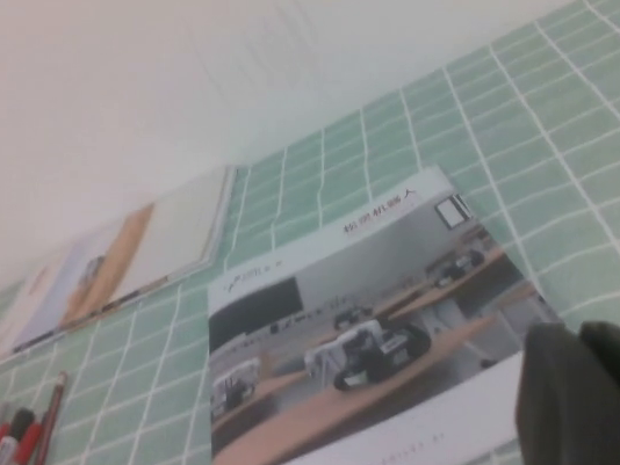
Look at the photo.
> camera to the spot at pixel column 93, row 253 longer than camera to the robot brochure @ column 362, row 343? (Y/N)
Y
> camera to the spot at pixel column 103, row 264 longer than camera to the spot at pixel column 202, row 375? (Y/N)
Y
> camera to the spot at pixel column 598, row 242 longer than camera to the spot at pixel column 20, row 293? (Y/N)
N
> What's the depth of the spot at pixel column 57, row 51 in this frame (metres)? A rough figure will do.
0.73m
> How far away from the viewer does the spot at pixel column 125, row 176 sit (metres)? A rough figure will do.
0.82m
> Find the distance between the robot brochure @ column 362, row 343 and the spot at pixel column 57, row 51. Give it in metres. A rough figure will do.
0.49m
